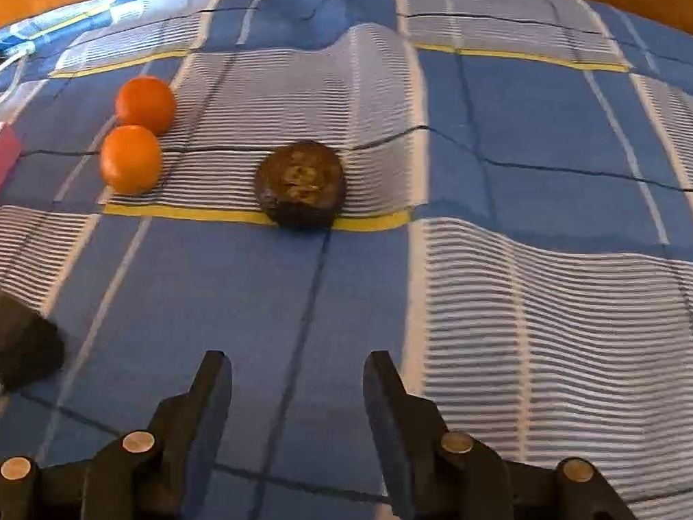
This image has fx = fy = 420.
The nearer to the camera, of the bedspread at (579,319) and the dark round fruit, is the bedspread.
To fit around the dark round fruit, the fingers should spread 4.0 cm.
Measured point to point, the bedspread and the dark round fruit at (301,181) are 12.7 cm apart.
